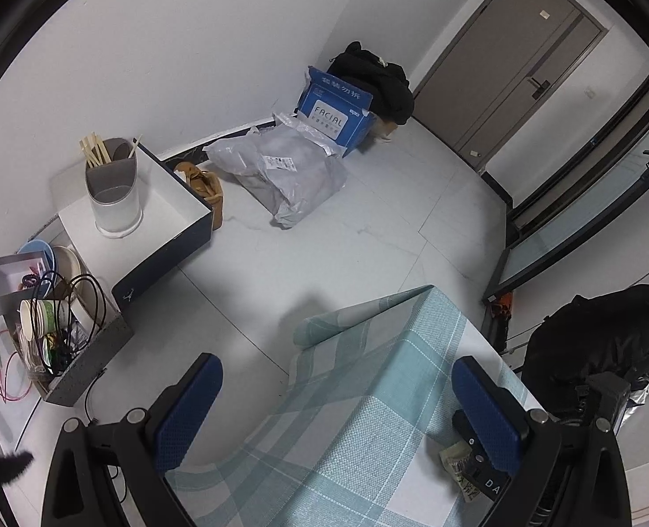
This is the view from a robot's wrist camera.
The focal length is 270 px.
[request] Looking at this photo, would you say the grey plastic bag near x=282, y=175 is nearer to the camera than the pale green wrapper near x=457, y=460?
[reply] no
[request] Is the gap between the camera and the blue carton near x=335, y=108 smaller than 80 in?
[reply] yes
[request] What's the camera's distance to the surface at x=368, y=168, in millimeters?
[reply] 1157 mm
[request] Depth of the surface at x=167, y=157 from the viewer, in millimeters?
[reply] 642 mm
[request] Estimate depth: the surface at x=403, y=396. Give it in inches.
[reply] 7.4 in
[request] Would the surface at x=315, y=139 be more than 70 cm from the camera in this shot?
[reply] yes
